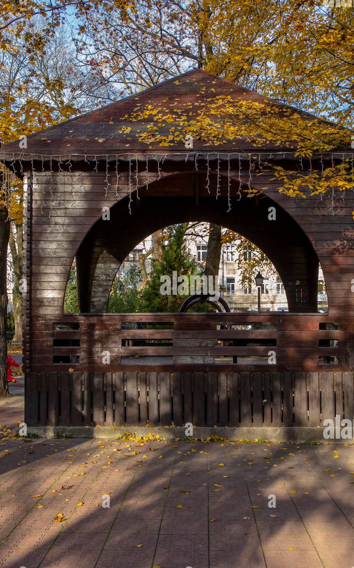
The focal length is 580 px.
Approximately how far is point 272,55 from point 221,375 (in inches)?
366

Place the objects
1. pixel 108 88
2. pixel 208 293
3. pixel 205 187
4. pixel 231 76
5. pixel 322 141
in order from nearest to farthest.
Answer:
pixel 322 141, pixel 205 187, pixel 208 293, pixel 231 76, pixel 108 88

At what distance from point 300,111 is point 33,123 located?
6634 millimetres

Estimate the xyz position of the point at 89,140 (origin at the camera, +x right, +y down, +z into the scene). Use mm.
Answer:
(-1351, -2214, 9172)

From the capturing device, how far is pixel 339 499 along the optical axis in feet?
19.2

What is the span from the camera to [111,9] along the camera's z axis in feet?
49.3

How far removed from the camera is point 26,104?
13.8m

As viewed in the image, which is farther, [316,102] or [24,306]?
[316,102]

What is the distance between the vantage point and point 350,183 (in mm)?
8527

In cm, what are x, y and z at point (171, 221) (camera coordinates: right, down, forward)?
(-12, -139, 1317)

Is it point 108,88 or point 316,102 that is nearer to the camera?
point 316,102

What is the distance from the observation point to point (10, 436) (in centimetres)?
896

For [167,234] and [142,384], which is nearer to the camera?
[142,384]

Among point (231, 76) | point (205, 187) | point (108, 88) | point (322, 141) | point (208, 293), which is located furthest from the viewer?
point (108, 88)

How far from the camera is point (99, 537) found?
4882 mm

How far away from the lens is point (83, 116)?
9987mm

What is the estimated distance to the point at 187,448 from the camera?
8.21 metres

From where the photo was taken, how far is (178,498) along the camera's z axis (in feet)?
19.5

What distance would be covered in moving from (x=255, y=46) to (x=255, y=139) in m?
5.58

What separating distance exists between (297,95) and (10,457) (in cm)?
1249

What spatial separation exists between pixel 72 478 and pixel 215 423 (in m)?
2.91

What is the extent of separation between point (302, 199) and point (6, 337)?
7104 mm

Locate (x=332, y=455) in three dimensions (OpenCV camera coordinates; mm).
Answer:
(2115, 2337, 7825)
